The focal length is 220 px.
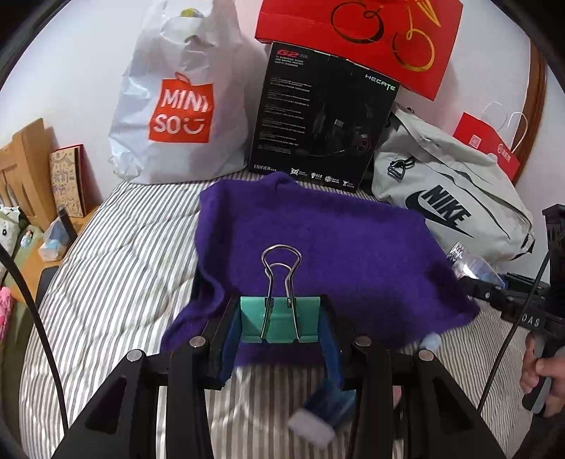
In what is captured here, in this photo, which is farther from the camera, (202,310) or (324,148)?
(324,148)

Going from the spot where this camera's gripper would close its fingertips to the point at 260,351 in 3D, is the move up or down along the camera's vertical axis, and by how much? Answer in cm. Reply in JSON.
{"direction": "down", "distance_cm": 5.5}

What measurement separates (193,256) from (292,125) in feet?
0.807

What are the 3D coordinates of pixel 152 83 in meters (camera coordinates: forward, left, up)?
(0.188, 0.168, 0.213)

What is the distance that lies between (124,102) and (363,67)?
1.164 feet

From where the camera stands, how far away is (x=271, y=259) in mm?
234

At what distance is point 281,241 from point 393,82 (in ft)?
1.021

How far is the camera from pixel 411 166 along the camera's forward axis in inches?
12.74

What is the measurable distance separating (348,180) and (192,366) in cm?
38.9

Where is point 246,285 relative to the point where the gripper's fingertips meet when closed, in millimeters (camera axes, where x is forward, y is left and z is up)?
(77, 32, -5)

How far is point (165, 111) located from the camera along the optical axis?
20.7cm

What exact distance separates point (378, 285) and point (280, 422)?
0.602 feet

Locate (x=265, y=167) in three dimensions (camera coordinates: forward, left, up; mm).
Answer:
(361, 25, 134)

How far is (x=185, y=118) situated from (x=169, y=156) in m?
0.064

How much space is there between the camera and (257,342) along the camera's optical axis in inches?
4.23

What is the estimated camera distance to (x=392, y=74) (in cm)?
22.2

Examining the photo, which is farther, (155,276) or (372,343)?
(155,276)

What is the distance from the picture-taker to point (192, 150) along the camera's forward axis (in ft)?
0.846

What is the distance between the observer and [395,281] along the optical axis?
24.8cm

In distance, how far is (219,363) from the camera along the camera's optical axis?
6.6cm

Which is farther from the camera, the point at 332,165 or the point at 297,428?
the point at 332,165

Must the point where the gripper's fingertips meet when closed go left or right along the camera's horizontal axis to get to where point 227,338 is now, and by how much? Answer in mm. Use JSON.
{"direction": "left", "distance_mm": 21}

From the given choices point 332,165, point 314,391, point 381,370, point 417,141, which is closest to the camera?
point 381,370

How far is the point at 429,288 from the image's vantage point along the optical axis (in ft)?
0.819

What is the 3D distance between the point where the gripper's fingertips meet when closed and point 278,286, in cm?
8.1

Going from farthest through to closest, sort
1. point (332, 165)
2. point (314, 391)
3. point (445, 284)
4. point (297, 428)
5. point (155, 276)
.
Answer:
point (332, 165), point (445, 284), point (155, 276), point (314, 391), point (297, 428)

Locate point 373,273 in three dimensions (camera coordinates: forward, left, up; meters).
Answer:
(0.250, -0.116, -0.035)
